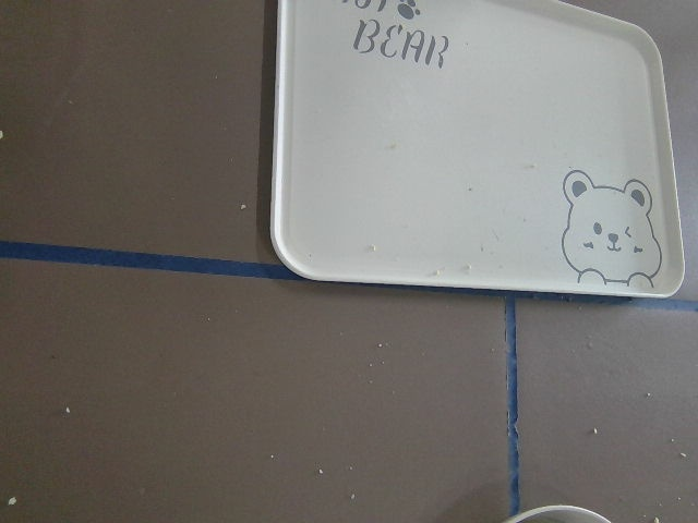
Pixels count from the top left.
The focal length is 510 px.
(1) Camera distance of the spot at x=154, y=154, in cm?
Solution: Looking through the camera, the spot at x=154, y=154 is about 32.6 centimeters away.
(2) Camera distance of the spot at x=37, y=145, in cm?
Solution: Looking through the camera, the spot at x=37, y=145 is about 30.4 centimeters away.
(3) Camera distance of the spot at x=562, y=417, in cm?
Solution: Looking through the camera, the spot at x=562, y=417 is about 40.4 centimeters away.
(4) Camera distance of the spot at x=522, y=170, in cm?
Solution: Looking through the camera, the spot at x=522, y=170 is about 42.7 centimeters away.
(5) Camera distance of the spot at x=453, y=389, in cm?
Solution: Looking through the camera, the spot at x=453, y=389 is about 37.4 centimeters away.
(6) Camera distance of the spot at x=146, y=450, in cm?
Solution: Looking through the camera, the spot at x=146, y=450 is about 29.9 centimeters away.
